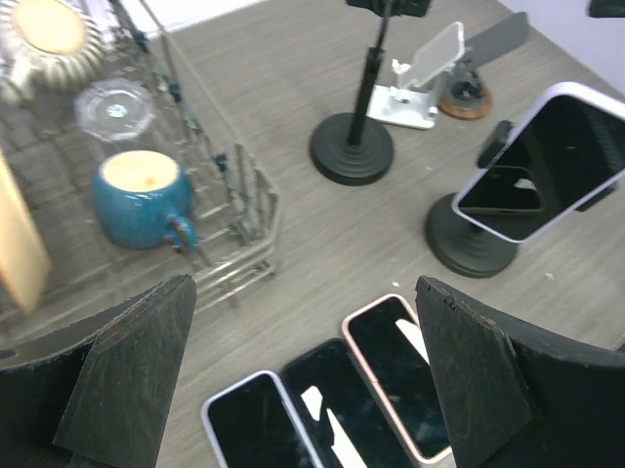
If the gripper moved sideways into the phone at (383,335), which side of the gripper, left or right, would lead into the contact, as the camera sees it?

right

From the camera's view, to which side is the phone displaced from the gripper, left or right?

right

